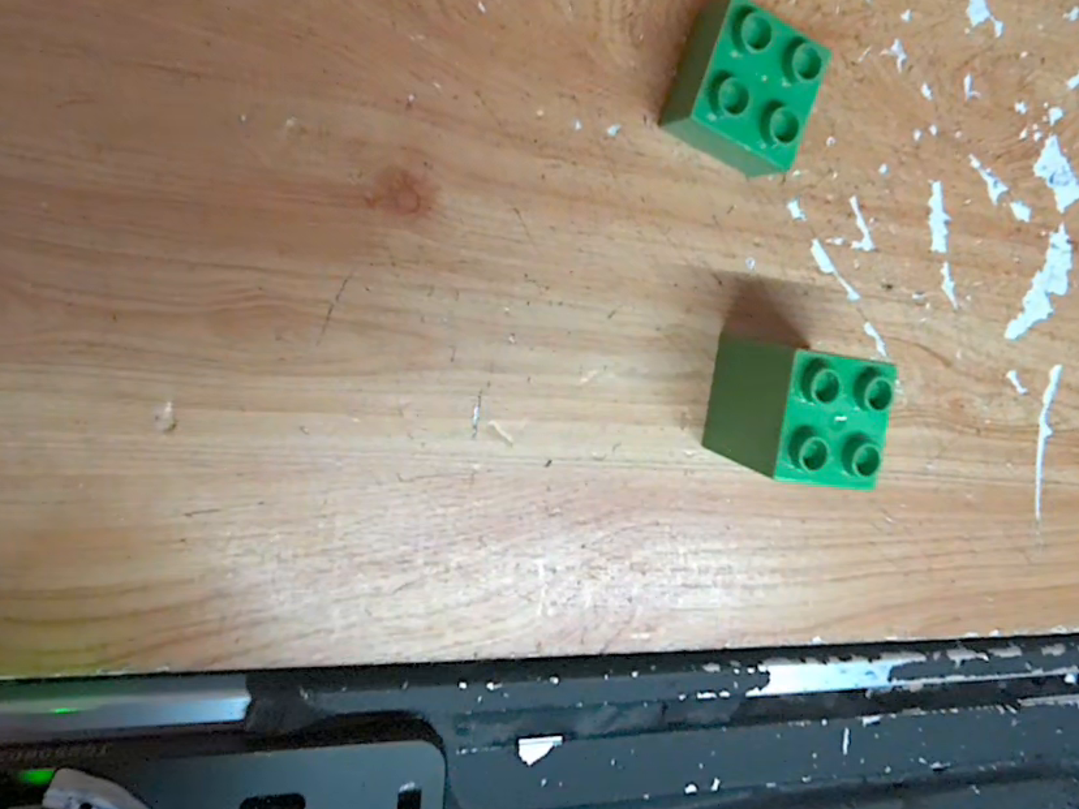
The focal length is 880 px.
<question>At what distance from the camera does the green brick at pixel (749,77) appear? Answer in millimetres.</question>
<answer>It's 220 millimeters away.</answer>
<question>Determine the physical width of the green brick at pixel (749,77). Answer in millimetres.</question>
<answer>Close to 35 millimeters.</answer>
